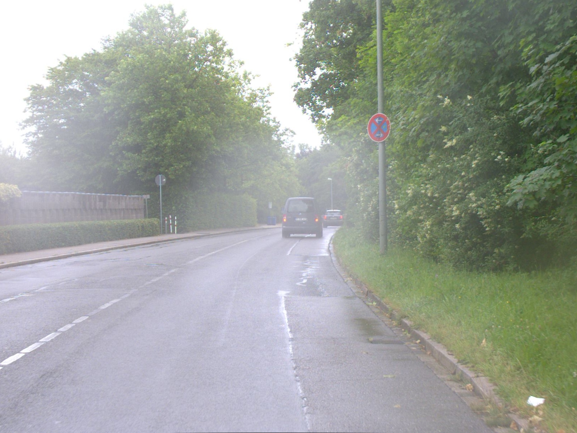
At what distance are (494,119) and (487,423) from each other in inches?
434

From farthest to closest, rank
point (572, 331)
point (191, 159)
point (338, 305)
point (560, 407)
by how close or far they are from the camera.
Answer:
point (191, 159) → point (338, 305) → point (572, 331) → point (560, 407)

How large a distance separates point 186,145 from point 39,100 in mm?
12189

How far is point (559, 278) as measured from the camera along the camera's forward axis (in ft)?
55.5

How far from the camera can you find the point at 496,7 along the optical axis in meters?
18.9

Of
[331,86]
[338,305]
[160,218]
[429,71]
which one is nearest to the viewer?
[338,305]

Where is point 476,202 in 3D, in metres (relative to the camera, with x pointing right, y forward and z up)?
(2.79, 18.36, 0.21)

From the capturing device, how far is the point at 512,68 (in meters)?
18.4

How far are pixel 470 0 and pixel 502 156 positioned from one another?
2.60 meters

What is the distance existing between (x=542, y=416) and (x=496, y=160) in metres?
10.1

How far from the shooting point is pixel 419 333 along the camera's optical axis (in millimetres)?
14140

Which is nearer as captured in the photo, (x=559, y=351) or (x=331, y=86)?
(x=559, y=351)

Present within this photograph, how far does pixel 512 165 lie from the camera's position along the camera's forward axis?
1820 centimetres

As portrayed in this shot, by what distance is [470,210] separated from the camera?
1826cm

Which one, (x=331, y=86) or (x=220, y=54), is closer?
(x=331, y=86)

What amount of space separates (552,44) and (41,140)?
211ft

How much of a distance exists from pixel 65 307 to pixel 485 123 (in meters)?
6.72

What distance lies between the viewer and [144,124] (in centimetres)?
7383

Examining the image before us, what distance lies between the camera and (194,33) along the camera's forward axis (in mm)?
75314

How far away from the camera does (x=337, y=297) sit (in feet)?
64.7

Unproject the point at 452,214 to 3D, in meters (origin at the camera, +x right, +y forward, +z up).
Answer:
(2.53, 19.18, 0.02)

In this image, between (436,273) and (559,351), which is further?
(436,273)

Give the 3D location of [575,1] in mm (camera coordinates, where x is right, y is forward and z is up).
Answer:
(3248, 14029, 2414)
